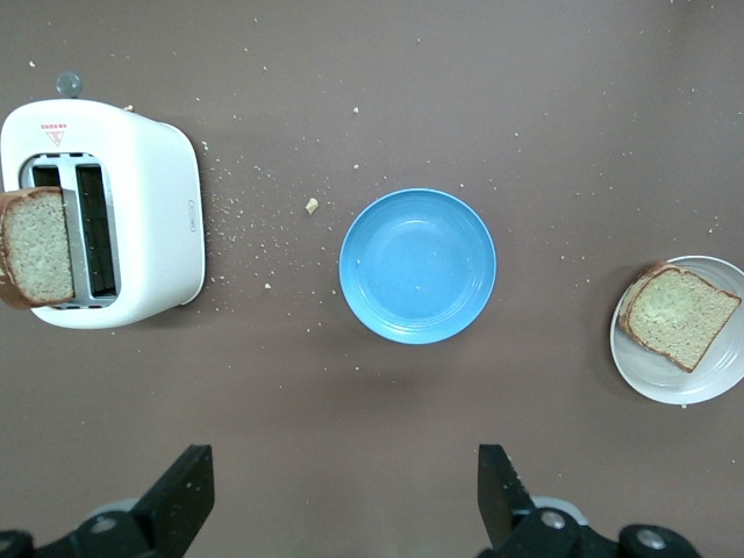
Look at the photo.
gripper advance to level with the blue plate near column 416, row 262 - 42.7 centimetres
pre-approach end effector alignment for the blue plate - right 6.3 centimetres, then up 5.3 centimetres
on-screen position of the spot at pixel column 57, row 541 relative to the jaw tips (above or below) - below
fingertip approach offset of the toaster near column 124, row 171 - 27.4 centimetres
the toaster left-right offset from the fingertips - left 22.9 centimetres
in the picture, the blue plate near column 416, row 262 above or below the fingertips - above
